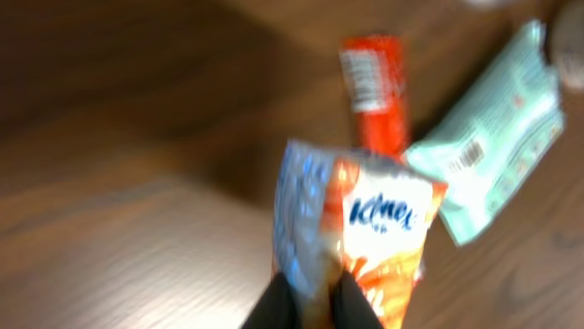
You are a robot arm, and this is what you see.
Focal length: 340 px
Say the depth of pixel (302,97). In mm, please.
184 millimetres
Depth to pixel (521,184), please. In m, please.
0.260 metres
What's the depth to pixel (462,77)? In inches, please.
8.9 inches
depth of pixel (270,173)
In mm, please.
181 millimetres
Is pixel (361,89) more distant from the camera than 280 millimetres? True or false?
false
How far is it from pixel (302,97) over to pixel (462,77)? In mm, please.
122 millimetres
